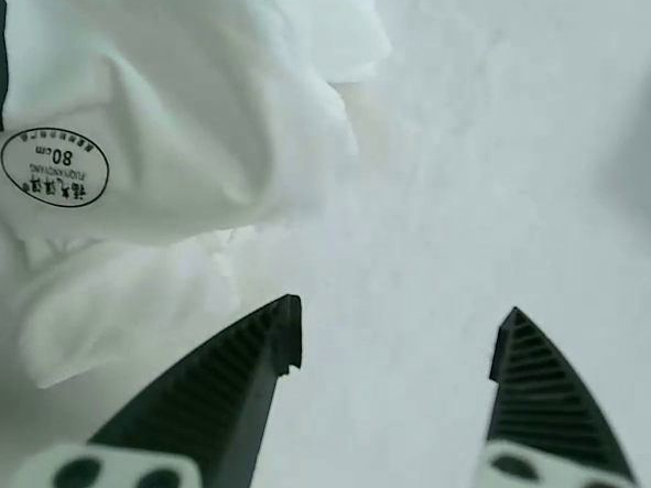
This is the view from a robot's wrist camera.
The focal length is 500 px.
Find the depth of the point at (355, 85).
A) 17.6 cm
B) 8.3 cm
A
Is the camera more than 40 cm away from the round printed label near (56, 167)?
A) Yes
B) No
B
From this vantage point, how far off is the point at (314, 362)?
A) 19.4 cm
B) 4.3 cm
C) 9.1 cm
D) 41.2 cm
A
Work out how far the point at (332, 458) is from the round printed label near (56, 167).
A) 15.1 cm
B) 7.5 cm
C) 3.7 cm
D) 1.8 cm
A
